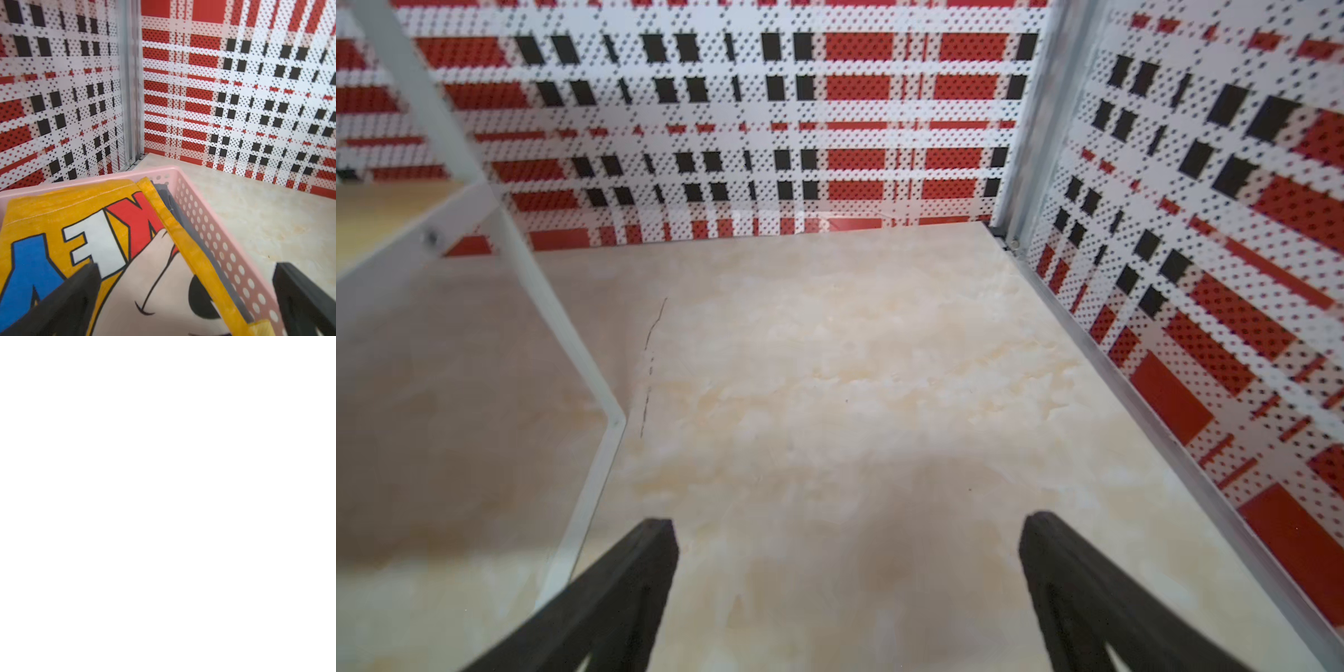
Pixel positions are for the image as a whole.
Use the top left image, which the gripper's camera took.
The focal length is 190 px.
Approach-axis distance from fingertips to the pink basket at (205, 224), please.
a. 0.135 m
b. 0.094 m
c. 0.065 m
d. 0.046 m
a.
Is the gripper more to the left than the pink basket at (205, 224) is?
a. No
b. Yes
b.
